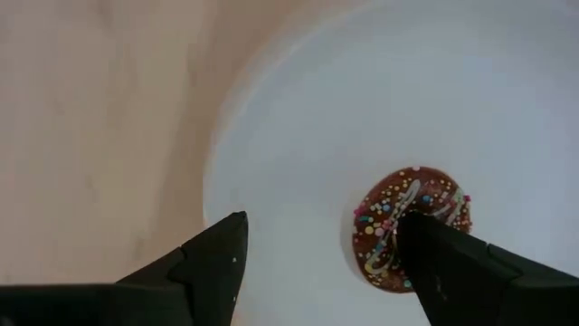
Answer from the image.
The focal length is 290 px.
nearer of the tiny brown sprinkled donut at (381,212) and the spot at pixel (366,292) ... The tiny brown sprinkled donut at (381,212)
